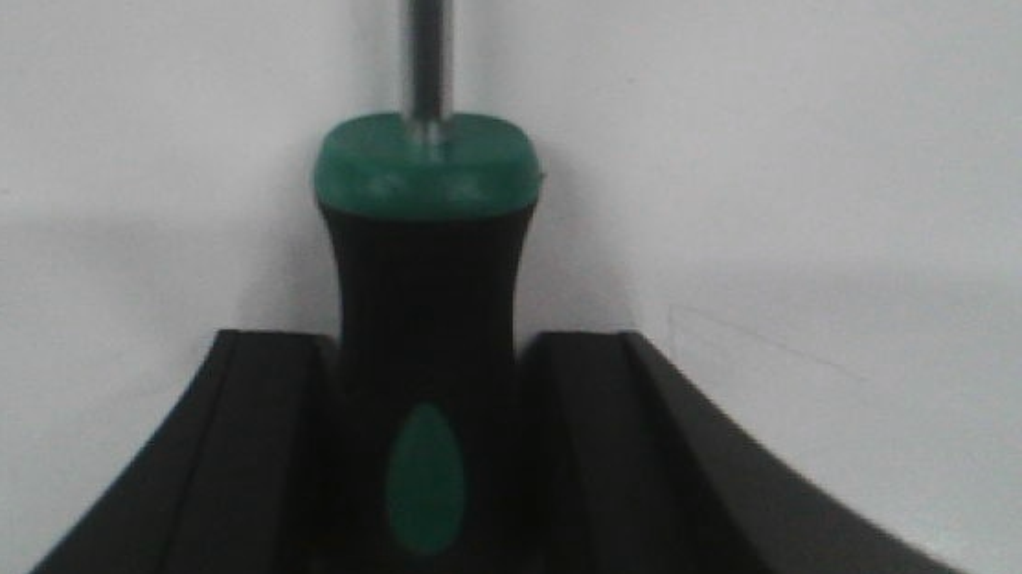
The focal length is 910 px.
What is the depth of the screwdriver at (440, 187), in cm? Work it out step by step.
Actual span: about 2.4 cm
Edges: (315, 187), (539, 187)
Span in pixels = 539 - 315 = 224 px
Distance = focal length * actual span / span in pixels = 910 * 2.4 / 224 = 9.8 cm
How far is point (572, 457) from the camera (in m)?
0.09
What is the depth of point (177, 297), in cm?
12.3
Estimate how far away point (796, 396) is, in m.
0.12
